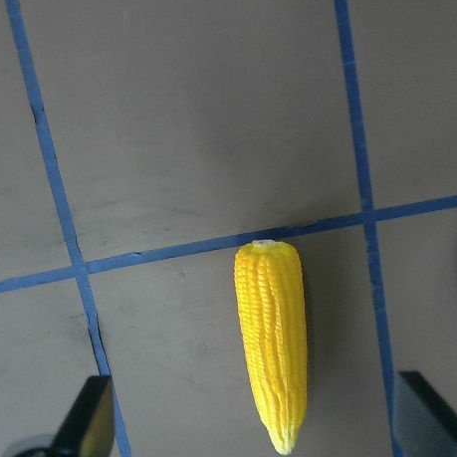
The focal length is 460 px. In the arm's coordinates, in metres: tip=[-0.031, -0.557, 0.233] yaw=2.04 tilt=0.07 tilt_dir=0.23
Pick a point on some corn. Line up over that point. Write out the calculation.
Corn: at (269, 290)
Spot straight below the gripper: (233, 242)
Gap right in the picture ≈ 0.024 m
Gap up in the picture ≈ -0.025 m
Picture right, in the arm's axes = (cos(yaw), sin(yaw)) = (cos(2.04), sin(2.04)) = (-0.452, 0.892)
Picture up, in the arm's axes = (-sin(yaw), cos(yaw)) = (-0.892, -0.452)
Move = gap right * picture right + gap up * picture up = 0.024 * (-0.452, 0.892) + (-0.025) * (-0.892, -0.452) = (0.011, 0.033) m
Target = tip + move = (-0.031, -0.557) + (0.011, 0.033) = (-0.020, -0.524) m
Distance to move = sqrt(0.011^2 + 0.033^2) = 0.035 m
Lined up already (within 0.02 m)? 0.035 >= 0.02, so no
